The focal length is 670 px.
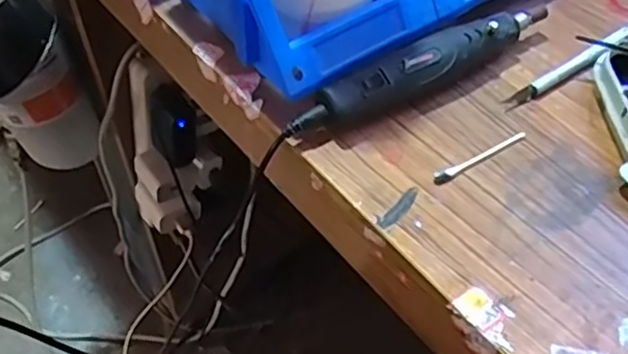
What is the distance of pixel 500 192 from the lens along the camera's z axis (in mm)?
339

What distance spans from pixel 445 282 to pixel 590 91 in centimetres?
16.0

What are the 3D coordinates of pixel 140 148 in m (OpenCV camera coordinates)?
(-0.179, -0.030, 0.684)

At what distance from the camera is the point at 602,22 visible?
428mm

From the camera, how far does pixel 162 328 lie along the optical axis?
1.084m

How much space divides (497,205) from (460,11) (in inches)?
5.01

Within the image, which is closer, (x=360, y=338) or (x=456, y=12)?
(x=456, y=12)

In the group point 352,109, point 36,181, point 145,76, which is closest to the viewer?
point 352,109

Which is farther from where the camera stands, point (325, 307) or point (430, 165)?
point (325, 307)

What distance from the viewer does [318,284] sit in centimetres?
107.7

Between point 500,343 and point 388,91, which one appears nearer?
point 500,343

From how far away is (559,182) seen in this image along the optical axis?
0.345 m

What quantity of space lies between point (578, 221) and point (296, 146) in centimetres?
14.8

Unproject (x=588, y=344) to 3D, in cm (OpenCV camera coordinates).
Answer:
(12.0, 7.3, 29.0)

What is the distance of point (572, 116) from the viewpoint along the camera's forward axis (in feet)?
1.233

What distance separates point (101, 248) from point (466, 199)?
1002mm

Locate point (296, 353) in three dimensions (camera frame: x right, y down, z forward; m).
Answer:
(-0.028, 0.281, 1.058)

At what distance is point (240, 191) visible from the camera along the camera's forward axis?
2.489 feet

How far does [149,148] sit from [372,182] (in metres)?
0.396

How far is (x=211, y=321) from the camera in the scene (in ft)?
3.315

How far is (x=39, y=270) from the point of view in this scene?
1.200 m

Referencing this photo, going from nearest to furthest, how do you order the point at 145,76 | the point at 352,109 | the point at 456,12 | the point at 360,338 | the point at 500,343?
the point at 500,343 < the point at 352,109 < the point at 456,12 < the point at 145,76 < the point at 360,338

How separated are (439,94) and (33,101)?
42.6 cm
